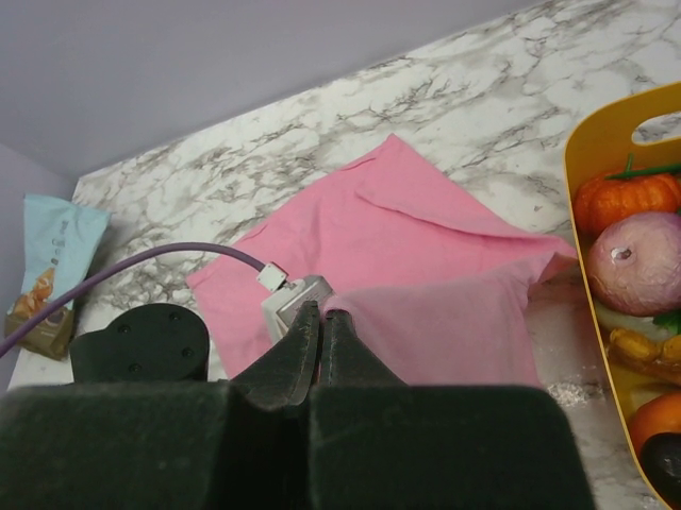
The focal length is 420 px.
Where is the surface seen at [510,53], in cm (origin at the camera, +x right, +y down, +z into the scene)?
(22.1, -27.0, 54.8)

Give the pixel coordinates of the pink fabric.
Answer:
(447, 319)

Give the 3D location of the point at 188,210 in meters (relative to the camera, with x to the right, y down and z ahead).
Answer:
(-0.261, -0.078, 0.703)

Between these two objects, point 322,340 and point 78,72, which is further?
point 78,72

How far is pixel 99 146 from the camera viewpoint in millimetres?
840

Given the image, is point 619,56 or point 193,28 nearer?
point 619,56

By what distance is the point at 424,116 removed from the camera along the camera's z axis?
56.7 centimetres

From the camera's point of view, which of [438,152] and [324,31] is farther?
[324,31]

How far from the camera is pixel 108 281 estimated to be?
72.4cm

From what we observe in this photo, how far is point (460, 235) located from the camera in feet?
1.551

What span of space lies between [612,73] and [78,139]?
908 mm

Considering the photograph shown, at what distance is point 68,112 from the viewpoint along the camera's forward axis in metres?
0.756

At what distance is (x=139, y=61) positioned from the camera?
657mm

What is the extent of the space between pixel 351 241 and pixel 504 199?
0.619 ft

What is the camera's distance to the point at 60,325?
0.678 meters

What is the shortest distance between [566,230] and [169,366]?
1.280 feet

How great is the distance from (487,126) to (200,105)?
1.645 ft

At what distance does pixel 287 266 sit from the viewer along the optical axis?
0.560 meters
